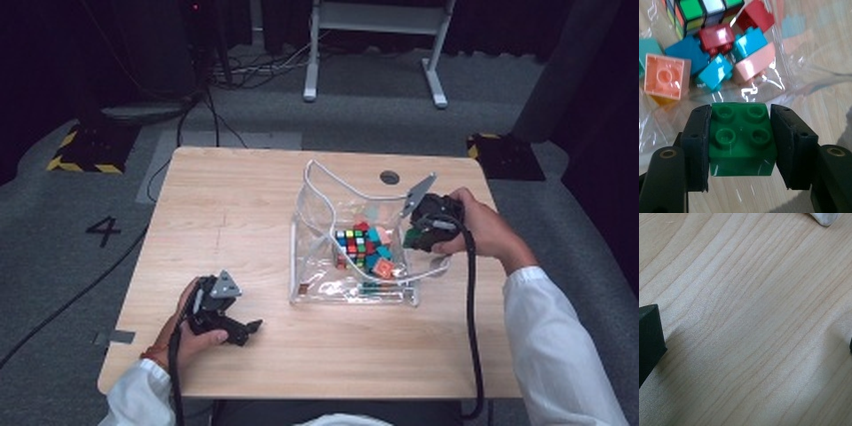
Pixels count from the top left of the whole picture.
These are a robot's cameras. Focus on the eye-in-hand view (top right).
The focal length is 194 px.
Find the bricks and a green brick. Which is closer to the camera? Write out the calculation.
Bricks: pixel (714, 70), depth: about 18.1 cm
Green brick: pixel (740, 137), depth: about 9.1 cm
Compare the depths: 9.1 < 18.1
Answer: green brick
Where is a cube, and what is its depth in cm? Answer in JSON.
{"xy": [701, 11], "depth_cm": 15.3}
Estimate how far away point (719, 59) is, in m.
0.181
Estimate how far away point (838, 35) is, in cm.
25.7
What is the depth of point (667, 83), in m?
0.160
